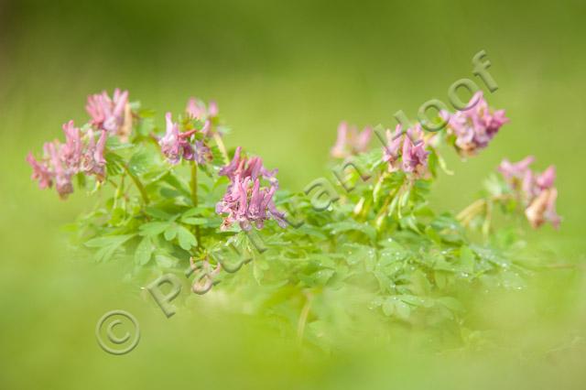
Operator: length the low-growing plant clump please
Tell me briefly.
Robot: I'd say 32.8 cm.
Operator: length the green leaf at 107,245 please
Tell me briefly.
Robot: I'd say 2.8 cm.
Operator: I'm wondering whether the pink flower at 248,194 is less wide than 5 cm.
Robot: yes
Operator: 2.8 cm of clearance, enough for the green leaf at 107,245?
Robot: yes
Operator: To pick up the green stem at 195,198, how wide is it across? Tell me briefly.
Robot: Approximately 0.4 cm.
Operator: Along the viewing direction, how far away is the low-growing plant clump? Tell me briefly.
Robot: Its depth is about 68.1 cm.
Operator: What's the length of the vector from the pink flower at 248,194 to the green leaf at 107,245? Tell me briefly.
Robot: Roughly 9.9 cm in a straight line.
